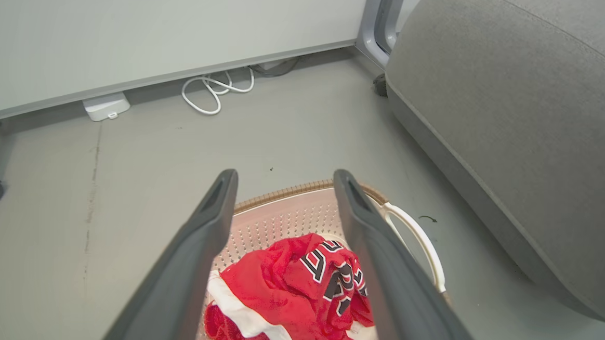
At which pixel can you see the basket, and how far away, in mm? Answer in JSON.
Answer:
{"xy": [284, 214], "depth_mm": 366}

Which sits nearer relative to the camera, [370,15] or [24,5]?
[24,5]

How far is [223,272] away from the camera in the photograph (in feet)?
1.144

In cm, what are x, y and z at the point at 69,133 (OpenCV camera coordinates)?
(-54.1, -8.4, 55.1)

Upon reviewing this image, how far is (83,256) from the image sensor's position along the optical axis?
40.9 centimetres

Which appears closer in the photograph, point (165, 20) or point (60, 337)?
point (60, 337)

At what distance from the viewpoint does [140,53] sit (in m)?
0.515

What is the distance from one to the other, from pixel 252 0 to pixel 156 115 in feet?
1.154

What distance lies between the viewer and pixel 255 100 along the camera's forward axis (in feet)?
2.162

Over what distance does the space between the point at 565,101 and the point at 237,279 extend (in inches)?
17.33

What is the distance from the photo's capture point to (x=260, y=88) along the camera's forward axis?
691 mm

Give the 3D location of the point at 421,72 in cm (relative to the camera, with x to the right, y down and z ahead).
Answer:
(21.7, -17.9, 45.8)

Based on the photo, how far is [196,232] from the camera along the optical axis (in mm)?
76

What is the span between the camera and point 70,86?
0.504 meters

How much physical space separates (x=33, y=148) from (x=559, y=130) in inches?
36.49

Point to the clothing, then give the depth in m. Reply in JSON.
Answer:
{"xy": [294, 291], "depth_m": 0.291}

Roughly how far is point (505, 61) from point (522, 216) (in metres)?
0.214

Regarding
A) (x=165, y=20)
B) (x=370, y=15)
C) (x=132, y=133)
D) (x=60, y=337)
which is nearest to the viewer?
(x=60, y=337)

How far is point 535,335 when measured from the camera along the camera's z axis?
396 mm
